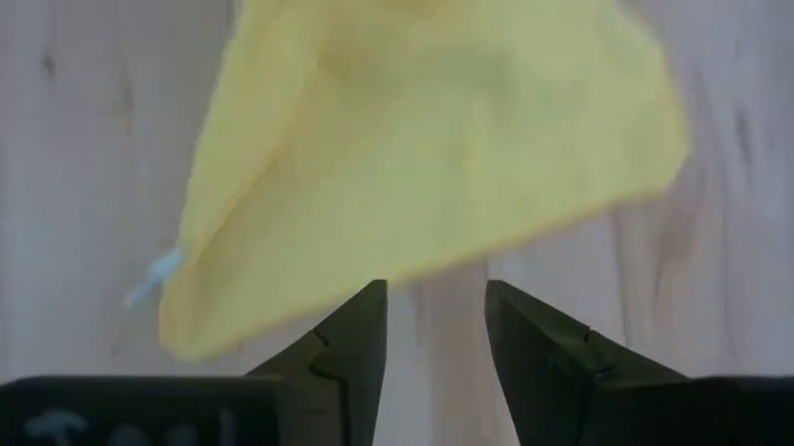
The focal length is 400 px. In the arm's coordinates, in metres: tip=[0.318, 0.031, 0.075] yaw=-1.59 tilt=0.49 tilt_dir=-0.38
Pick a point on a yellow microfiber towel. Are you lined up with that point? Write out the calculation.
Yellow microfiber towel: at (428, 128)
Where the gripper would land: (388, 280)
Gap right in the picture ≈ 0.021 m
Gap up in the picture ≈ 0.078 m
Picture right, in the arm's axes = (cos(yaw), sin(yaw)) = (cos(-1.59), sin(-1.59)) = (-0.019, -1.000)
Picture up, in the arm's axes = (-sin(yaw), cos(yaw)) = (1.000, -0.019)
Move = gap right * picture right + gap up * picture up = 0.021 * (-0.019, -1.000) + 0.078 * (1.000, -0.019) = (0.078, -0.022) m
Goal = tip + move = (0.318, 0.031) + (0.078, -0.022) = (0.396, 0.009) m
Distance to move = sqrt(0.078^2 + (-0.022)^2) = 0.081 m
Lined up (within 0.02 m)? 0.081 >= 0.02, so no
